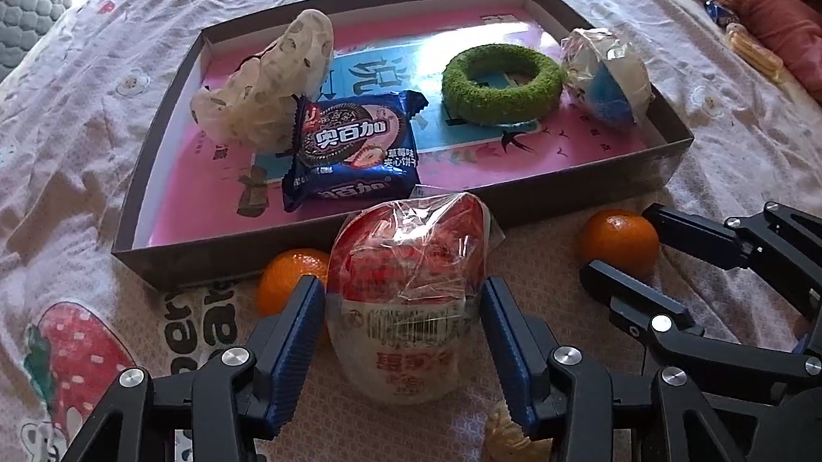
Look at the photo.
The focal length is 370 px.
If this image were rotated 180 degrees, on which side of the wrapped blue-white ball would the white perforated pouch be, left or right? right
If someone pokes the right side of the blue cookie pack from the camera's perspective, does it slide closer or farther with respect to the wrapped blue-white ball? farther
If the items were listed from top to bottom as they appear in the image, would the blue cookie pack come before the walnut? yes
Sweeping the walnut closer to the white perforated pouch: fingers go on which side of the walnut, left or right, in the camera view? right
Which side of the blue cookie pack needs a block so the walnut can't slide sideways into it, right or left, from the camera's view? right
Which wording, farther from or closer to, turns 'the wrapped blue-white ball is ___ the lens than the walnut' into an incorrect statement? closer to
